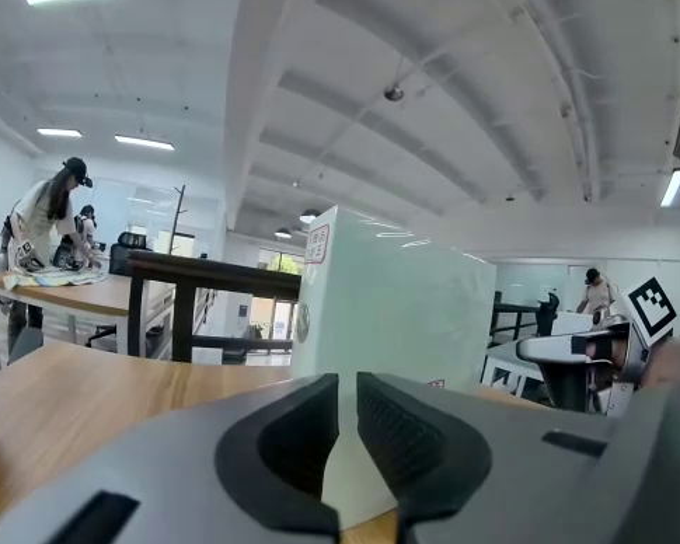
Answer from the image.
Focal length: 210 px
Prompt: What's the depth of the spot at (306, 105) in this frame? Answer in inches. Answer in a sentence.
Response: From the lens, the spot at (306, 105) is about 122.5 inches away.

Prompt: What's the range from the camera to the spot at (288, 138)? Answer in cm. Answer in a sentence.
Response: Relative to the camera, the spot at (288, 138) sits at a depth of 412.5 centimeters.

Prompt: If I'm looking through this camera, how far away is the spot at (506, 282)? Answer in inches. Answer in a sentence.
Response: The range from the camera to the spot at (506, 282) is 233.5 inches.

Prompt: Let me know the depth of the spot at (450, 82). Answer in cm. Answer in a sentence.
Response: The spot at (450, 82) has a depth from the camera of 202.9 centimeters.

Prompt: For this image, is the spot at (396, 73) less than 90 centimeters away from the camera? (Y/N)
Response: N

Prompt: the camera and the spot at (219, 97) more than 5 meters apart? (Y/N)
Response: N

